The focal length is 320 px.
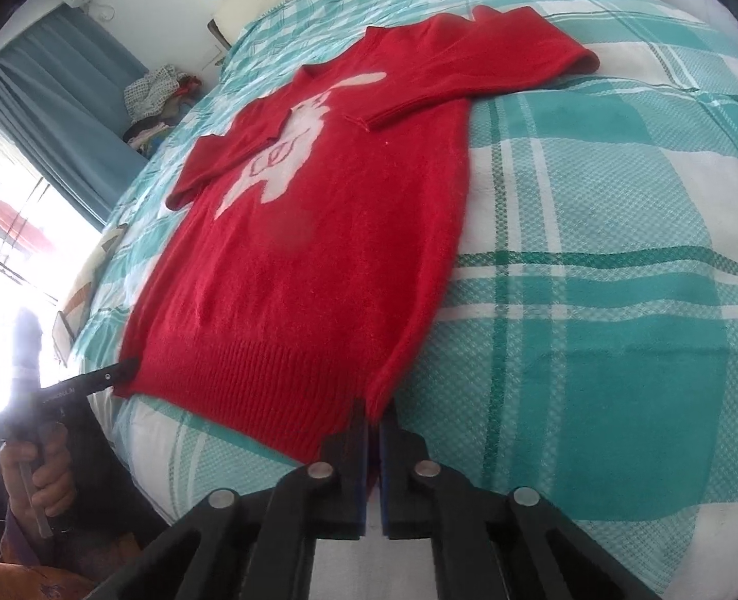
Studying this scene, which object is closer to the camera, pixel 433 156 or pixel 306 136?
pixel 433 156

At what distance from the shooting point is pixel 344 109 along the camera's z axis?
0.256 metres

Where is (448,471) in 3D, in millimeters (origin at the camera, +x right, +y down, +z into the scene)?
(21, 44, 71)

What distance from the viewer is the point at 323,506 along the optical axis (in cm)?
6.5

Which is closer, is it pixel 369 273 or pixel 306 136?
pixel 369 273

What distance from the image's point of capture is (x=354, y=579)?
0.308 feet

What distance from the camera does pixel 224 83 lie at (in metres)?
1.203

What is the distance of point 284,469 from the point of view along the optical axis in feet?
0.422

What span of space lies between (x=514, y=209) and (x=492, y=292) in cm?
4.3

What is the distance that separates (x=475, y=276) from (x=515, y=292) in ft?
0.060

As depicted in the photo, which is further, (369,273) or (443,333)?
(369,273)

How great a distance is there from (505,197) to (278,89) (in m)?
0.461

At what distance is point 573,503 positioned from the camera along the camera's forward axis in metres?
0.073

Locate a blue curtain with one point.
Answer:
(57, 125)

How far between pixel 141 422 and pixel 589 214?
31.7 centimetres

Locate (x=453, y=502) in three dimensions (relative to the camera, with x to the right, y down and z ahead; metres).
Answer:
(0.020, 0.046, 0.060)

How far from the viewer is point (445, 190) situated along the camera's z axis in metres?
0.147

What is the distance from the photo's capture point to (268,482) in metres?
0.129
